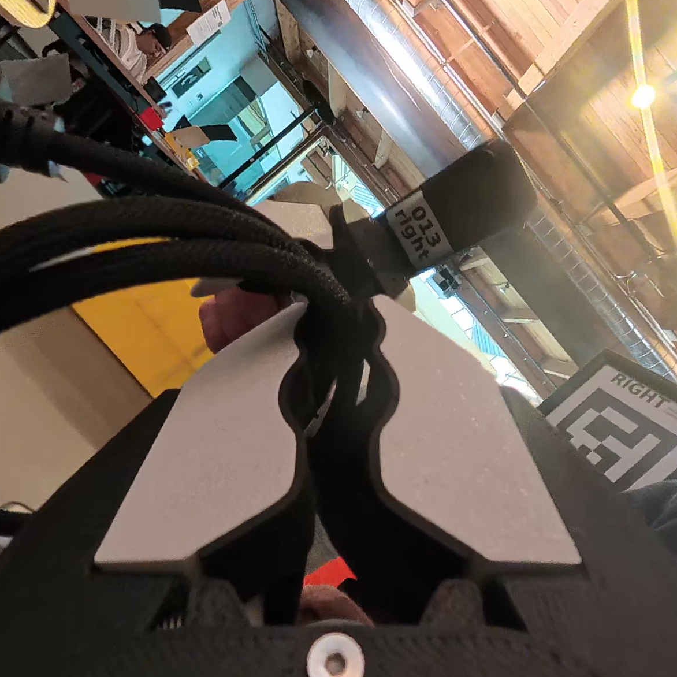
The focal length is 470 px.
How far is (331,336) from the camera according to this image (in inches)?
4.69

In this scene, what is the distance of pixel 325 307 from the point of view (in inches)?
4.44

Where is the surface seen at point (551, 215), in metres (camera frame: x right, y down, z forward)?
(1.802, -1.034, 3.954)

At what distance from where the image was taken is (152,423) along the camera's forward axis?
85 millimetres

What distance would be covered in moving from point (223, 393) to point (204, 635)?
1.84 inches

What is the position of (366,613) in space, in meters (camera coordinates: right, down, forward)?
(0.018, 0.186, 0.313)

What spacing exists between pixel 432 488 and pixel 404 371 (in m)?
0.030

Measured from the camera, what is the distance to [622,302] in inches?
156.37

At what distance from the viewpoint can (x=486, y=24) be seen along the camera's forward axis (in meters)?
4.003

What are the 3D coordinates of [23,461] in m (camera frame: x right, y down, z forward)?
(-0.183, 0.072, 0.269)

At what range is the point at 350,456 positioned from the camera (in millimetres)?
135

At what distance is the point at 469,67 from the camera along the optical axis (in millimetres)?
4213

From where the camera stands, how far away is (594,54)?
3263mm

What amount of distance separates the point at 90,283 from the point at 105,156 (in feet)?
0.097

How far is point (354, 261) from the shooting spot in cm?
24.3
